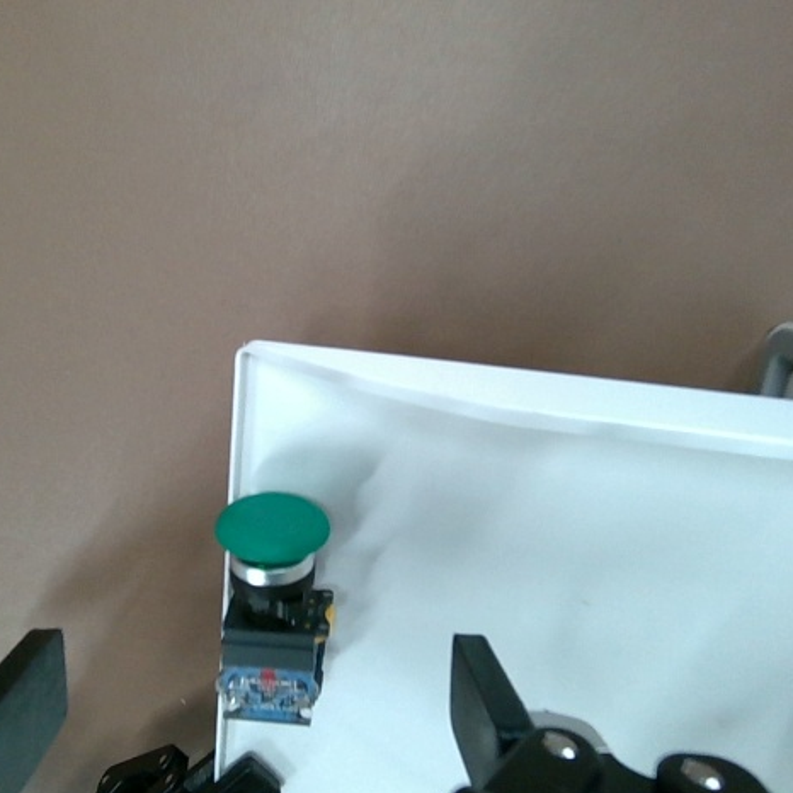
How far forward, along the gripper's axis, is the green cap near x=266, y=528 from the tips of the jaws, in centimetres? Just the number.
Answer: 8.3
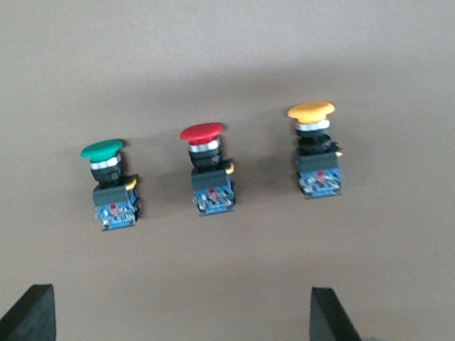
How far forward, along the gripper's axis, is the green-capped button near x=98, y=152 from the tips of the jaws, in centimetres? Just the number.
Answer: 22.4
